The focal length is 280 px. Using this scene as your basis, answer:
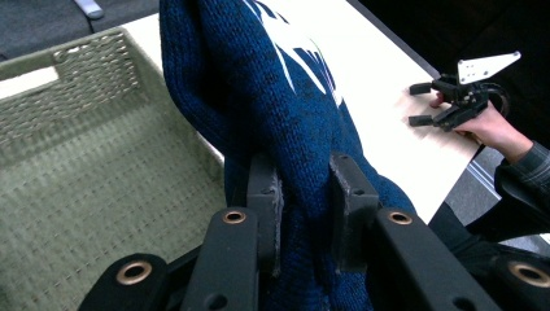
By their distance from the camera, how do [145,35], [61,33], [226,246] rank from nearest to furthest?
[226,246] → [145,35] → [61,33]

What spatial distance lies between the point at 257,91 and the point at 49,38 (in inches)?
62.23

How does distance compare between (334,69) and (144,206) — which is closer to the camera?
(144,206)

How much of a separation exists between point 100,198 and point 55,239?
0.062m

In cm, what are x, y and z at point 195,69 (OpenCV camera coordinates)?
(-2.7, -2.9, 9.4)

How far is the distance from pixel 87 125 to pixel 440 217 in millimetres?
657

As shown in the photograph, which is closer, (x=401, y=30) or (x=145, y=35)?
(x=145, y=35)

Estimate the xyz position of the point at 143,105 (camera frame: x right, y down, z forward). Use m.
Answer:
(-0.199, -0.076, 0.423)

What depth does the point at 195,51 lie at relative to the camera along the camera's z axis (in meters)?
0.092

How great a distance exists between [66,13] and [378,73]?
4.792ft

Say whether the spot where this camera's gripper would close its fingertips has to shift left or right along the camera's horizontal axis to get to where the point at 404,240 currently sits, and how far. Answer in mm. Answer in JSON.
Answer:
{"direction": "right", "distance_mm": 19}

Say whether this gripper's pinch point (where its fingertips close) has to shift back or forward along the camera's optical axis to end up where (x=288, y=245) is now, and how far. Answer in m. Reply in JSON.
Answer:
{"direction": "back", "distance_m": 0.022}

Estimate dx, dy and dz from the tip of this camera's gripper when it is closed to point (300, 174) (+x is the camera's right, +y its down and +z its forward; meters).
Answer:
(-0.002, -0.002, -0.026)

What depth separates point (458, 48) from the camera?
1.325 m

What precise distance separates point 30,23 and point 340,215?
5.556 ft

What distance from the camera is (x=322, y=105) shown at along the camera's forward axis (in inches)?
4.17

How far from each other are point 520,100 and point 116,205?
160.4cm

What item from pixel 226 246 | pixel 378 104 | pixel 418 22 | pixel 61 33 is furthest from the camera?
pixel 418 22

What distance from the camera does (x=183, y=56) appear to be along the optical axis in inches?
3.59

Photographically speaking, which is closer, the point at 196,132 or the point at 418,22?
the point at 196,132

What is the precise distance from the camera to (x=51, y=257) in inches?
12.30

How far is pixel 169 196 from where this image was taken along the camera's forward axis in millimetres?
374

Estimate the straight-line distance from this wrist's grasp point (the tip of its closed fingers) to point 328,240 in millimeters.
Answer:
31

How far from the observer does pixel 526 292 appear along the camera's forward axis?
2.04 inches

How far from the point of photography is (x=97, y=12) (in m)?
1.307

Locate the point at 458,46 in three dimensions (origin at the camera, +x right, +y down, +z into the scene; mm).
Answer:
(866, -519, 1319)

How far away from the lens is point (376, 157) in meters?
0.508
